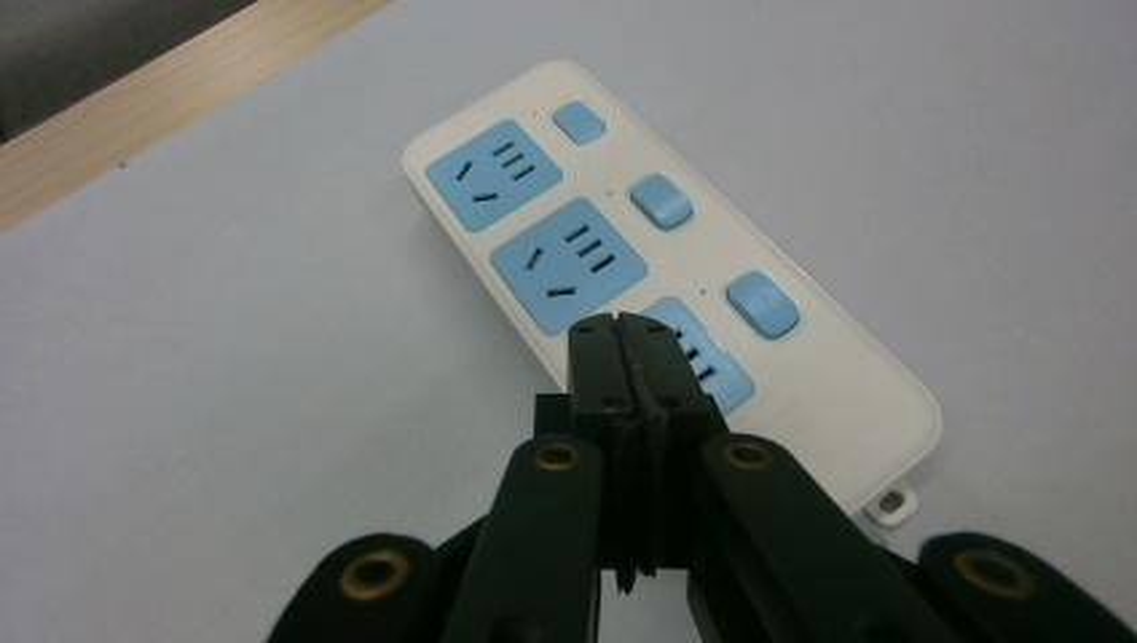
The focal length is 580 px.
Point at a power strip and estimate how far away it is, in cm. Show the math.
Pixel: (591, 226)
Endpoints: (454, 117), (891, 524)
Apparent span = √((891 - 454)² + (524 - 117)²) = 597 px
Actual span ≈ 17.9 cm
Distance from the camera = focal length × actual span / apparent span = 580 × 17.9 / 597 = 17.4 cm
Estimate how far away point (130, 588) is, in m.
0.172
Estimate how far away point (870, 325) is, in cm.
17.9
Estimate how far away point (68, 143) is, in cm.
30.2
